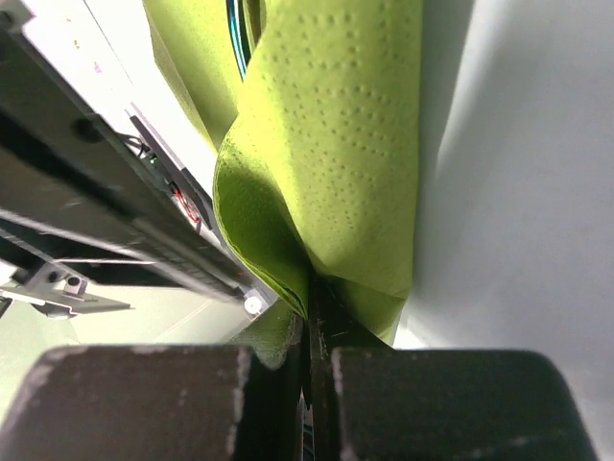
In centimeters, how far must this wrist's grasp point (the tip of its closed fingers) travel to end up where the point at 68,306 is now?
83.6

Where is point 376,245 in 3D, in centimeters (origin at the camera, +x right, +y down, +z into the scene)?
(1.6, 0.3, 9.0)

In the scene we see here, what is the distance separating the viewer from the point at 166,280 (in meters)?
0.163

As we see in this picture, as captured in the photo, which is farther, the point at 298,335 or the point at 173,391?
the point at 298,335

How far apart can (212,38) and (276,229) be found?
0.058m

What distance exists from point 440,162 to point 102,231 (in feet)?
0.373

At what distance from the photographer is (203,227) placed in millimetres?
479

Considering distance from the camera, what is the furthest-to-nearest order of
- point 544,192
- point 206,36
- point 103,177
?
point 103,177, point 206,36, point 544,192

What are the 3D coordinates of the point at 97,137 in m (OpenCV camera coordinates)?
(-0.076, -0.034, 0.132)

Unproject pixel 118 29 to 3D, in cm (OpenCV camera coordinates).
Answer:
(-12.7, -13.4, 24.4)

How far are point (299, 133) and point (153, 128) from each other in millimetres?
407

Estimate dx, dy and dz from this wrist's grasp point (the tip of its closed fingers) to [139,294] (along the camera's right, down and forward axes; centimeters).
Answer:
(-68.4, 22.8, 134.1)

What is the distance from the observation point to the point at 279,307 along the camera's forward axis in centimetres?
10.3

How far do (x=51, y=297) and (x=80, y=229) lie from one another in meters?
0.869

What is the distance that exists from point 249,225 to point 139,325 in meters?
1.624

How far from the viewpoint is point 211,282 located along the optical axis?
0.474 feet

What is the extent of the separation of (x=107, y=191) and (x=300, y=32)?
0.105 meters

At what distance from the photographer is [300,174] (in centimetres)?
8.0

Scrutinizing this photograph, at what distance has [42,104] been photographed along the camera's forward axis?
12.3 cm

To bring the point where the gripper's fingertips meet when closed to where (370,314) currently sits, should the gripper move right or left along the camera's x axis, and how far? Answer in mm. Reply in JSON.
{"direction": "right", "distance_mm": 20}

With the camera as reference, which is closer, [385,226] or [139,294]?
[385,226]

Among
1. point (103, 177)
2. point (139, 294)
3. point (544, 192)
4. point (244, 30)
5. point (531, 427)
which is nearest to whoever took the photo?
point (531, 427)

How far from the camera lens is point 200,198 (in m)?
0.438

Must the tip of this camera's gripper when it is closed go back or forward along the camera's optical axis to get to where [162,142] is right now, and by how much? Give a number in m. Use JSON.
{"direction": "forward", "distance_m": 0.290}

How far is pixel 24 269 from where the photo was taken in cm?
16.1

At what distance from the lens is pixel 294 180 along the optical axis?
8.3cm
